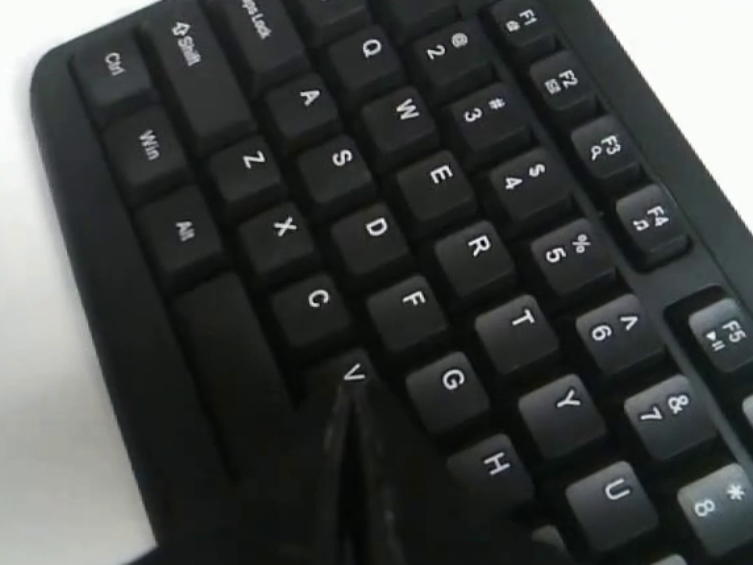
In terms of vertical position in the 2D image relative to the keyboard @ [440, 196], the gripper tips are further down.
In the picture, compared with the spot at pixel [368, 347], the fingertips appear lower.
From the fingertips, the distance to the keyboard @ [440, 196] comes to 6.5 centimetres.
